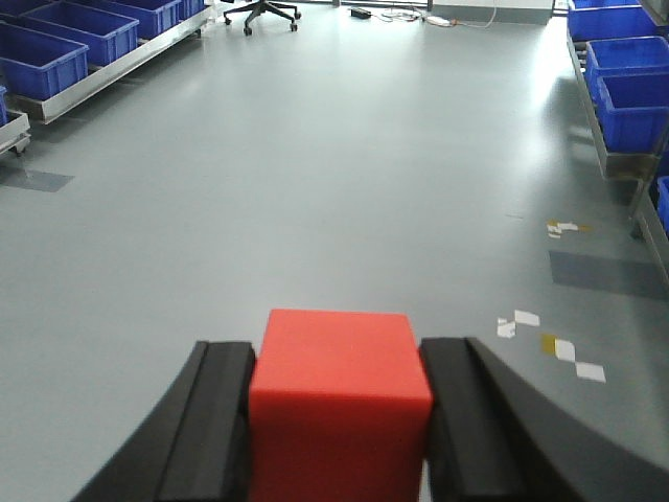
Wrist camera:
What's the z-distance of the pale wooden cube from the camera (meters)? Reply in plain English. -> I can't spot any pale wooden cube.
Find a red cube and give the pixel. -> (337, 403)
Report the depth value at the surface at (310, 100). In meters, please. Reply in plain English. -> The camera is 8.54 meters from the surface at (310, 100).
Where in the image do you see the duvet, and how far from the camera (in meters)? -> I don't see the duvet anywhere in the frame.
